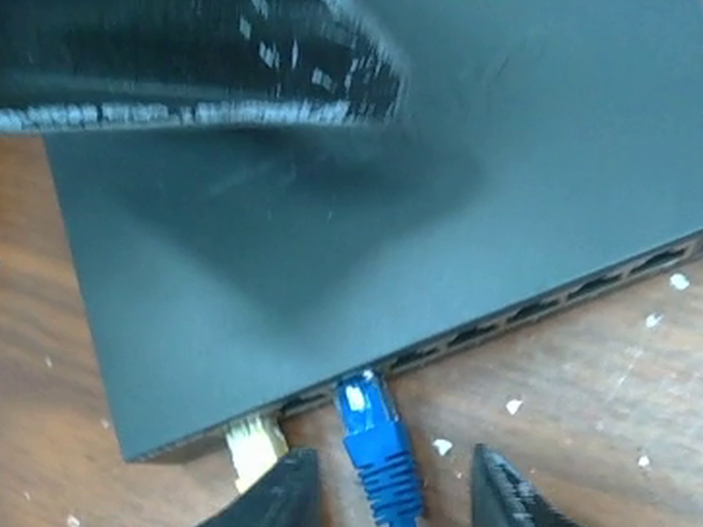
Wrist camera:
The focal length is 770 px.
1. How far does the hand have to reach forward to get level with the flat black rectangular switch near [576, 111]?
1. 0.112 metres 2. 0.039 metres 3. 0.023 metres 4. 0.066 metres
4
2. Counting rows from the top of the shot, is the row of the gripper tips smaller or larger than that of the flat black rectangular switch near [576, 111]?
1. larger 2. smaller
1
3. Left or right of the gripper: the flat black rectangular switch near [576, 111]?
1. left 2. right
2
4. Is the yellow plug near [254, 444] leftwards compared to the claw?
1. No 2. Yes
2
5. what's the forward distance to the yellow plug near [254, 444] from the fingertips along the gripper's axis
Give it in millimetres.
21 millimetres
